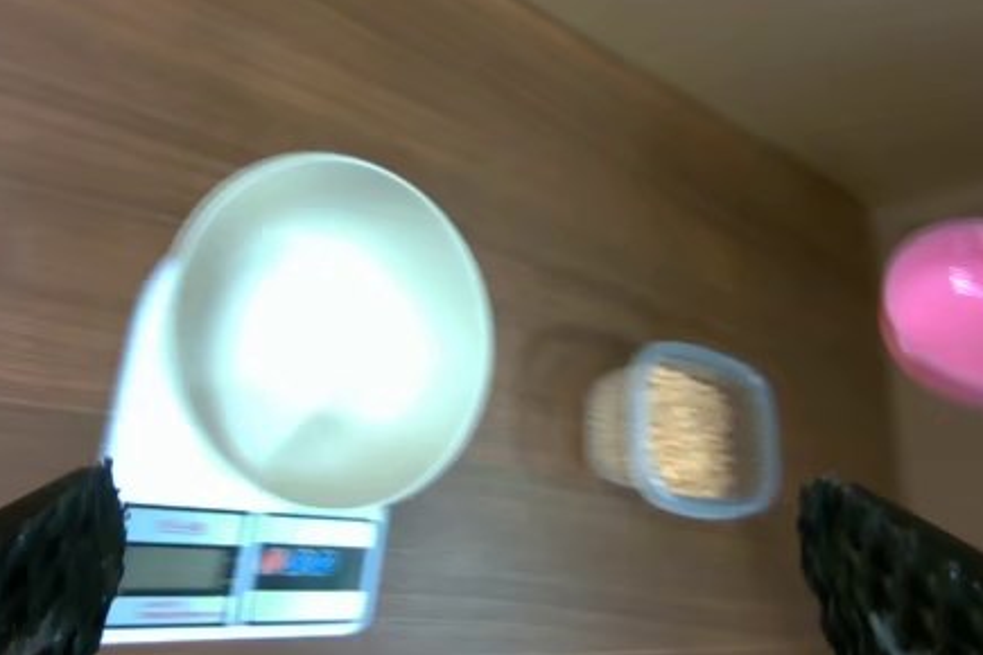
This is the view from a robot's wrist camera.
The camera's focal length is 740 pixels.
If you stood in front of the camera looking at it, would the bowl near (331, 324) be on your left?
no
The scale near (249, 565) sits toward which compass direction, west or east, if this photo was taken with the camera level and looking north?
west
